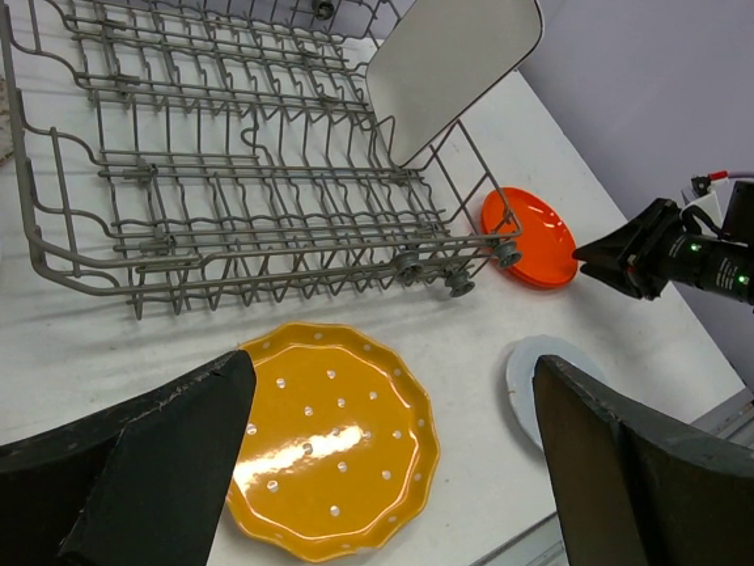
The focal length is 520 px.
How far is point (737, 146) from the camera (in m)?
0.74
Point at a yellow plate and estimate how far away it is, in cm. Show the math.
Pixel: (338, 453)
Opposite edges: (324, 560), (347, 326)
Size in the image = √((347 − 324)² + (560 − 326)²) = 235 px
True size ≈ 19.2 cm
Distance from the camera = focal length × true size / size in the image = 520 × 19.2 / 235 = 42.5 cm
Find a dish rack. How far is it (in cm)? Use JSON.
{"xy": [219, 170], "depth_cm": 52.2}
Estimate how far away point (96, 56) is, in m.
0.53
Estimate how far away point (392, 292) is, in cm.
54.4
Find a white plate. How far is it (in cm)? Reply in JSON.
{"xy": [461, 37], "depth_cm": 54.5}
